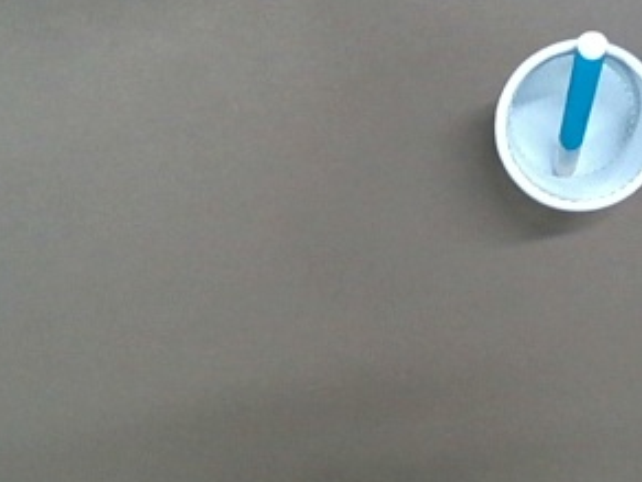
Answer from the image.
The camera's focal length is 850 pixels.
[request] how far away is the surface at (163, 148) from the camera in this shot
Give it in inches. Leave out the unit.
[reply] 23.2
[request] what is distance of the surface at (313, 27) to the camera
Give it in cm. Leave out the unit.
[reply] 55.4
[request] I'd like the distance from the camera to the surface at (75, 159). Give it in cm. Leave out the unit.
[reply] 60.2
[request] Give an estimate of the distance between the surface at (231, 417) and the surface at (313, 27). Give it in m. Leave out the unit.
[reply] 0.273
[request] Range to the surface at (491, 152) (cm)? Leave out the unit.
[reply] 54.4
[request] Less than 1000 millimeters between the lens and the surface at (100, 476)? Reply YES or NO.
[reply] YES
